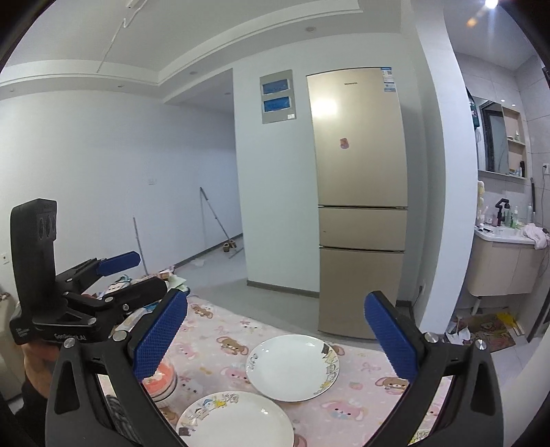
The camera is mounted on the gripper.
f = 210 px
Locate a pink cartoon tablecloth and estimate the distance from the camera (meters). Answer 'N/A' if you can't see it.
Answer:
[220, 347], 0.48 metres
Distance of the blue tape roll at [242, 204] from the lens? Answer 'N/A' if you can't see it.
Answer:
N/A
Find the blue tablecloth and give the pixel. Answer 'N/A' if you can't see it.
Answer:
N/A
